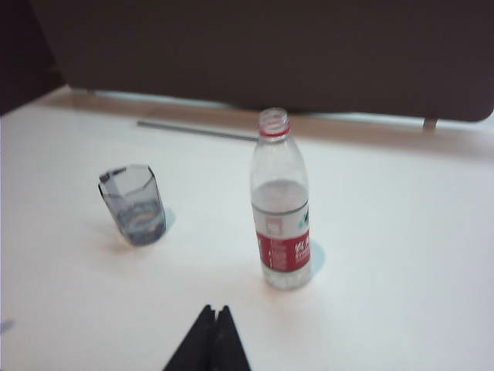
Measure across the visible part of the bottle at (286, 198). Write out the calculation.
Real span ≈ 6.1 cm
Edge pixels: (251, 200), (307, 197)
Span in pixels = √((307 - 251)² + (200 - 197)²) = 56 px
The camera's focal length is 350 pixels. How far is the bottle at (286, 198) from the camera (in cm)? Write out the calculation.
Depth = focal length × real span / span in pixels = 350 × 6.1 / 56 = 38.1 cm
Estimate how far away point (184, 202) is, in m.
0.633
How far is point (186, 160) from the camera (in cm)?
75.1
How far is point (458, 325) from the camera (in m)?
0.385
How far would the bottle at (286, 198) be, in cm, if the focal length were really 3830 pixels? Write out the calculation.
Depth = focal length × real span / span in pixels = 3830 × 6.1 / 56 = 417.2 cm
